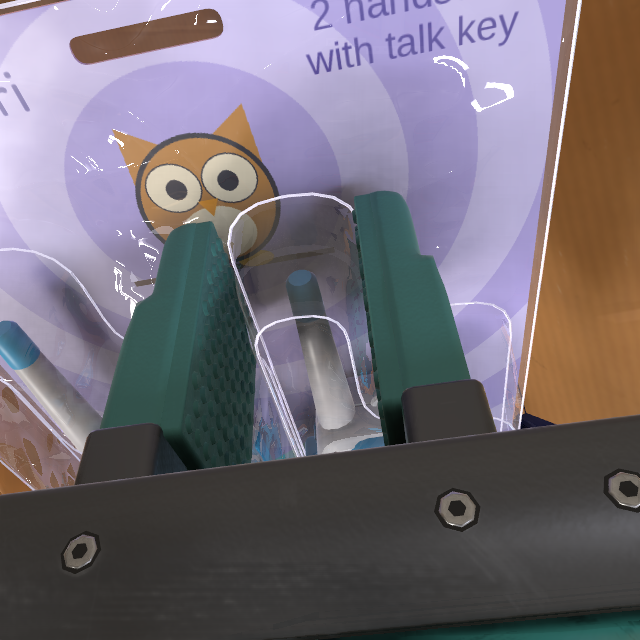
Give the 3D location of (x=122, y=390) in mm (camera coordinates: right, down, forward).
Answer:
(-31, 11, 90)

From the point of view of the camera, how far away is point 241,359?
124 millimetres

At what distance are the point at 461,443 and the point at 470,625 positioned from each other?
0.019 m

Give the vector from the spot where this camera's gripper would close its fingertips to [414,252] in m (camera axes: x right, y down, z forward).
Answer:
(0.022, -0.001, -0.031)

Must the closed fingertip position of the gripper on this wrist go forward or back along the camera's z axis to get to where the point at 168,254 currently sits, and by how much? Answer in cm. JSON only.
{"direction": "back", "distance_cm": 1.9}

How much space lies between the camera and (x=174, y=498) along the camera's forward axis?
0.222 ft

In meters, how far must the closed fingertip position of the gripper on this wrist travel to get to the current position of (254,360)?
0.024

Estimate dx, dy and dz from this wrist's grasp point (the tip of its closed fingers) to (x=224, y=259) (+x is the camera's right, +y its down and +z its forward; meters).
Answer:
(-0.016, -0.002, -0.009)

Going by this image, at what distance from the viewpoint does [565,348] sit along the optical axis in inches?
11.84

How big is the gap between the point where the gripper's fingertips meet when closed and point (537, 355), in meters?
0.235

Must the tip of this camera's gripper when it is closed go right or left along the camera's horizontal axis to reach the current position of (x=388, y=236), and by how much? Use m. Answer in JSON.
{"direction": "right", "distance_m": 0.017}

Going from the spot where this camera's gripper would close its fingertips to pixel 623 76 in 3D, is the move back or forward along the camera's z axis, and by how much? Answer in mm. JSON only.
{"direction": "forward", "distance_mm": 80}

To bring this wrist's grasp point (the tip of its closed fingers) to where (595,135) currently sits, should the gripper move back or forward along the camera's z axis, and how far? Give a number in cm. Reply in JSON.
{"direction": "forward", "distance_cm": 10.1}

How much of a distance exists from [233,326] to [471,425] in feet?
0.208

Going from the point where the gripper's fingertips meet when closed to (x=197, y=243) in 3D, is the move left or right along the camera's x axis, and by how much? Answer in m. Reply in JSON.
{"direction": "left", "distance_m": 0.020}

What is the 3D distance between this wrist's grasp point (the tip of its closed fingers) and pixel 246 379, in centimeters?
2.7

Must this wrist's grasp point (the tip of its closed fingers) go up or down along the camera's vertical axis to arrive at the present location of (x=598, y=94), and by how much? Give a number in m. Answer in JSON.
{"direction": "up", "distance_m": 0.078}

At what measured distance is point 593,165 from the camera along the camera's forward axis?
0.239 m

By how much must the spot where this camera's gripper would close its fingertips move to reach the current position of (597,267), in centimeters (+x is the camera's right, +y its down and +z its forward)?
(13.2, -1.3, 12.8)
